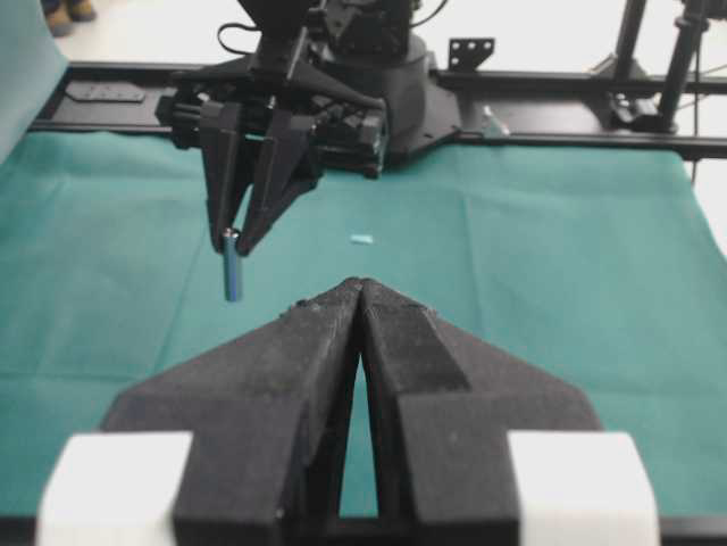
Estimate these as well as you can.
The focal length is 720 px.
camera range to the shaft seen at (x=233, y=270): 15 inches
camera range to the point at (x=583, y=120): 32 inches
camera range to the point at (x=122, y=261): 23 inches
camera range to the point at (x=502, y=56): 39 inches
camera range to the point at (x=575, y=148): 30 inches
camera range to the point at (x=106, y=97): 32 inches
